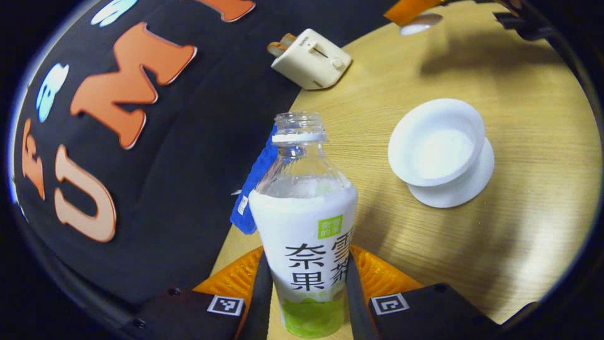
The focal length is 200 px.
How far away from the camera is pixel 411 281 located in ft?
0.260

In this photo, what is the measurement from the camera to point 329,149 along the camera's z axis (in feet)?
1.117

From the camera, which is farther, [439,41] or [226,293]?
[439,41]

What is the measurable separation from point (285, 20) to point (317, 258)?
676 mm

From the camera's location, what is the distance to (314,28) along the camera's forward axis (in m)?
0.496

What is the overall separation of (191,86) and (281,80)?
28.3cm

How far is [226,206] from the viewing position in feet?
1.858

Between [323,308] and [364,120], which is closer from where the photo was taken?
[323,308]

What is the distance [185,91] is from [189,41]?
18.0 centimetres

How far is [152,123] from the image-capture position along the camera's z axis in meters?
0.412

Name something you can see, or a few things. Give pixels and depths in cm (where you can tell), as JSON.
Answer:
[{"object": "open bottle", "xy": [304, 227], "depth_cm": 8.4}, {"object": "desk", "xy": [528, 227]}, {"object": "cup", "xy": [435, 150]}]

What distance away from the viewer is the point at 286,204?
8.4 centimetres

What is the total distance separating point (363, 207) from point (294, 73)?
0.403 m

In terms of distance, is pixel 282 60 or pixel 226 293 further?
pixel 282 60

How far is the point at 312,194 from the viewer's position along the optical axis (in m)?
0.085

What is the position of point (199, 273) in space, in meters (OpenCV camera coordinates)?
(-0.353, 0.410, 0.536)

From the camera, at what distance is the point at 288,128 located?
9.6 cm

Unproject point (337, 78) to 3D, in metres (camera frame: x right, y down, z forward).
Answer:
(0.088, -0.258, 0.437)
